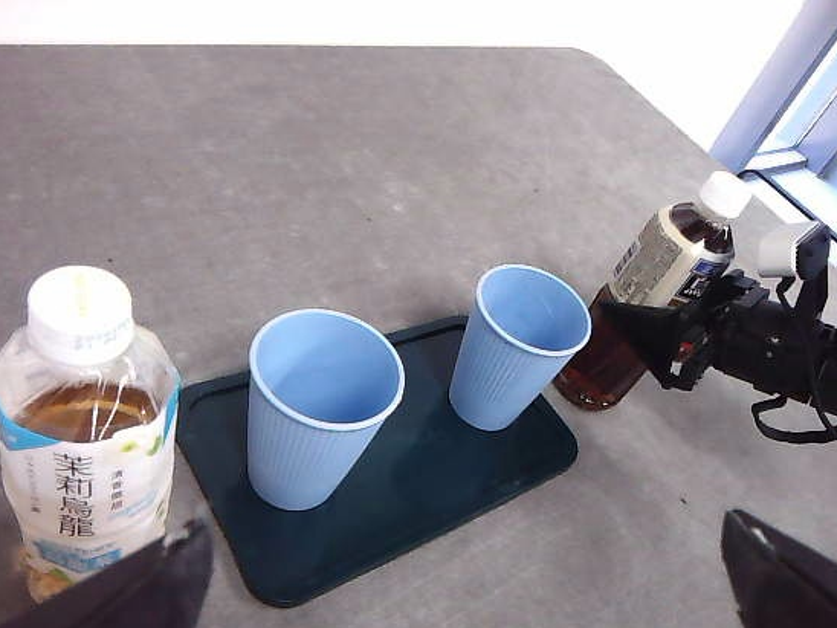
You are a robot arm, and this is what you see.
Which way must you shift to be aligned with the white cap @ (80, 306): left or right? Left
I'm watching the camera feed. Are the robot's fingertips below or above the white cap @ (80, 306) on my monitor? Below
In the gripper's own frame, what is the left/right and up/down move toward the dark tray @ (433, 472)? Left by 2.7 centimeters, down by 16.9 centimeters
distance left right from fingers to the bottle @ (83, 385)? Left by 13.4 centimeters
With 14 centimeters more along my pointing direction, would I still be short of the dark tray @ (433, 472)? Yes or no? Yes
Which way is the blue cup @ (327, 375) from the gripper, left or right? Left
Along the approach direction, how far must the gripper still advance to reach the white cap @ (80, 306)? Approx. 11.4 centimeters
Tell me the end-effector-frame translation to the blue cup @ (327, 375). Left by 8.8 centimeters, down by 8.2 centimeters, forward by 29.1 centimeters
